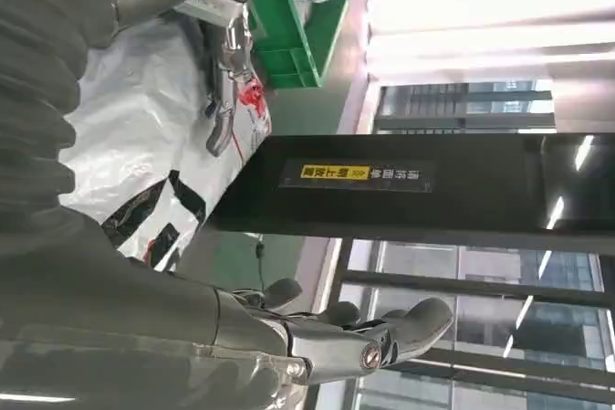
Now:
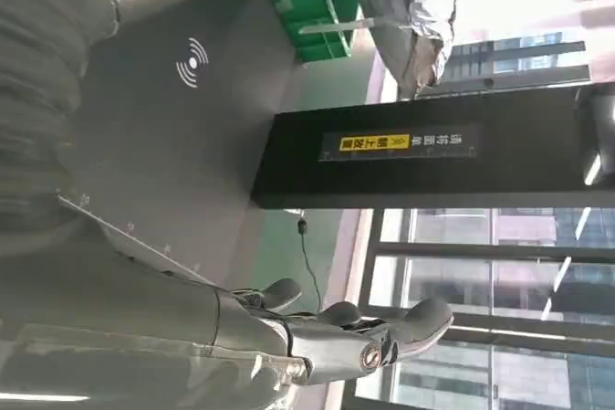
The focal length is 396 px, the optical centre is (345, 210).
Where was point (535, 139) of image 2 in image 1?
[489, 180]
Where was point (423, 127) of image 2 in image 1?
[383, 161]
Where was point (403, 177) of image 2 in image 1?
[361, 208]
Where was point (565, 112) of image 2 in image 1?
[518, 157]
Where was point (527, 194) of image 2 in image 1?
[479, 233]
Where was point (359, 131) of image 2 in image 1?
[320, 160]
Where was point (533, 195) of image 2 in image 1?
[484, 234]
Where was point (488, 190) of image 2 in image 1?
[442, 226]
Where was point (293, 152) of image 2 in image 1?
[255, 175]
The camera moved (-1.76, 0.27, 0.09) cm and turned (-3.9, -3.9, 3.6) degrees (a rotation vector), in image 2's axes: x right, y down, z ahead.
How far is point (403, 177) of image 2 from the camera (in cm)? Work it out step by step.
Same point in image 1: (361, 208)
Lens distortion: small
Corrected for the turn = (361, 208) rotated by (3.9, 3.9, -3.6) degrees = (387, 179)
Disparity in x = 387 - 403 = -16 px
Pixels from centre = 387 - 345 = 42 px
Depth = (focal length · move right - pixels from centre · move ahead) / disparity = (396 · (-1.76) - 42 · 0.09) / (-16) = (-696.96 - 3.78) / (-16) = -700.74 / (-16) = 43.8 cm
